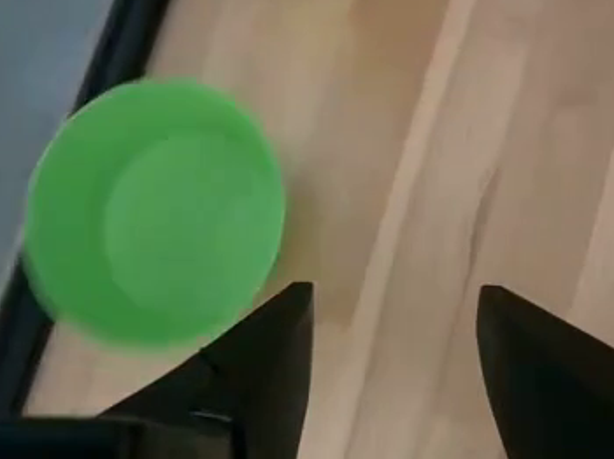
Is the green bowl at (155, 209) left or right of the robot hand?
Left.
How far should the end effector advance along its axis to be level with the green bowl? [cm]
17.0cm.
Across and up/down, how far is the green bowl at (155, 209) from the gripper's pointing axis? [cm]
Left by 10.4cm / down by 4.2cm.
